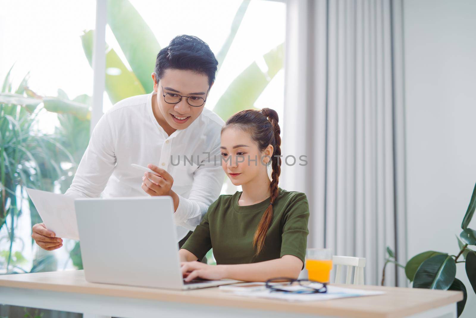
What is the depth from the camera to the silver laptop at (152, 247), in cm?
96.8
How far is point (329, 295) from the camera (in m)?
0.87
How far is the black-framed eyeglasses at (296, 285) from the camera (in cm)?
95.1
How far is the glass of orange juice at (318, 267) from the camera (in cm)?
117.6
